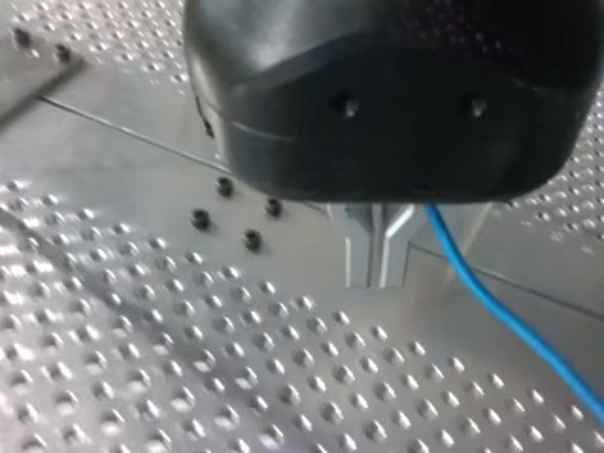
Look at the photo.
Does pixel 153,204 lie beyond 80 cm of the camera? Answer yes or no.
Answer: No
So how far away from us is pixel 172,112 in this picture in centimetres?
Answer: Approx. 38 cm
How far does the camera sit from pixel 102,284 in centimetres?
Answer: Approx. 28 cm
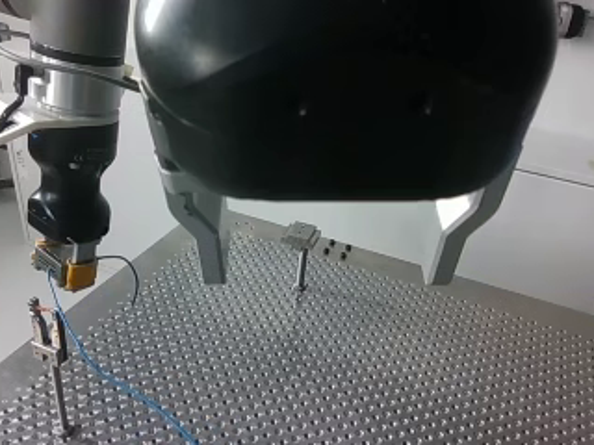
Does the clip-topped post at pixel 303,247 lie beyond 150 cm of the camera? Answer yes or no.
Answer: No
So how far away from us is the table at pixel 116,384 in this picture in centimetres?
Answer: Approx. 64 cm
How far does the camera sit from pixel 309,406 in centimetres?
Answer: Approx. 64 cm
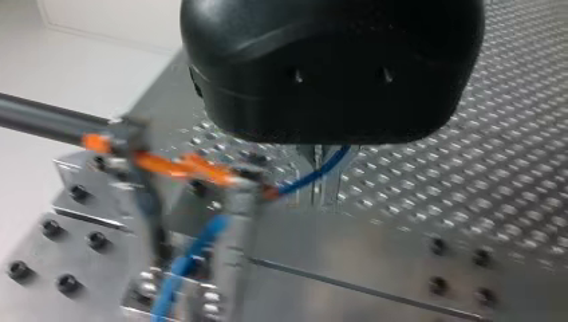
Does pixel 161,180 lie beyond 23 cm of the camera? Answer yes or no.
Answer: Yes
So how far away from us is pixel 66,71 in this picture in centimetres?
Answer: Approx. 144 cm
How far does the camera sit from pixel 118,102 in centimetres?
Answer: Approx. 137 cm
